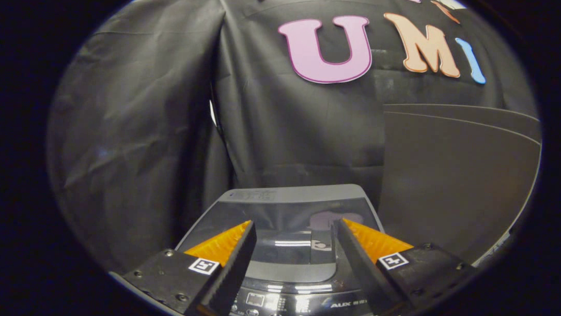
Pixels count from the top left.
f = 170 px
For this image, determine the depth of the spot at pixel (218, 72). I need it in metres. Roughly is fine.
Its depth is about 0.43 m.
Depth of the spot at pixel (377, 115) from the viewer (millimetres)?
It's about 373 mm away.
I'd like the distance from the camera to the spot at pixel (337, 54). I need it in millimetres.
Maybe 359 mm.
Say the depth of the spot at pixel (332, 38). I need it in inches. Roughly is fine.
Estimated at 14 in.
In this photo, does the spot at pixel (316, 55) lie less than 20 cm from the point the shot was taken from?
No
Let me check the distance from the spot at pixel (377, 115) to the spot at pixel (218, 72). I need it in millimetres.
approx 480 mm
